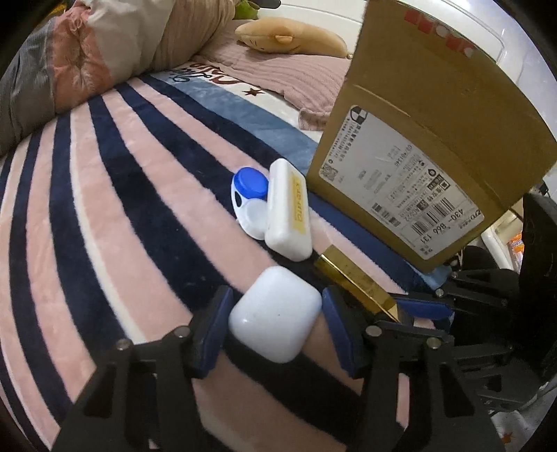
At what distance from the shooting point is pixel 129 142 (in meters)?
0.177

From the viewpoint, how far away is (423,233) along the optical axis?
14.8 centimetres

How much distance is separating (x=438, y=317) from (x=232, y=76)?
0.502 metres

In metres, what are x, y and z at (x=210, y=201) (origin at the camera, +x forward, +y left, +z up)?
(0.158, 0.052, 0.026)

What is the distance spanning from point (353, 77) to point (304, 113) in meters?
0.163

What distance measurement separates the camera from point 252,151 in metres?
0.208

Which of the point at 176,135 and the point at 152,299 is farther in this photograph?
the point at 176,135

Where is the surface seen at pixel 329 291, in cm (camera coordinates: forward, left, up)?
(11.3, -2.8, -3.1)

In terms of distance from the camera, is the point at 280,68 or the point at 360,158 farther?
the point at 280,68

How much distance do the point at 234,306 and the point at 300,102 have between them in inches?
11.52

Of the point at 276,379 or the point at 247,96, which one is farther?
the point at 247,96

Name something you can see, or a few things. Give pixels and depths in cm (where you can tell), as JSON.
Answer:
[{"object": "white earbud case", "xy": [274, 313], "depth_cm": 10.7}, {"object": "plush toy", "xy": [288, 36]}, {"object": "large cardboard box", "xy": [428, 146], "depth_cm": 10.3}]

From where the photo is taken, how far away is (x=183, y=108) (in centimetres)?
23.9

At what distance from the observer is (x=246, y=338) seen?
10.1 centimetres

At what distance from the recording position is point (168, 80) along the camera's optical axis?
305mm

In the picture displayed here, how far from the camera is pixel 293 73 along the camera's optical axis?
27.9 cm

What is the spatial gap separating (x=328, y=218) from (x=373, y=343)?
0.420 ft

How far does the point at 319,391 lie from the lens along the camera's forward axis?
9.8cm
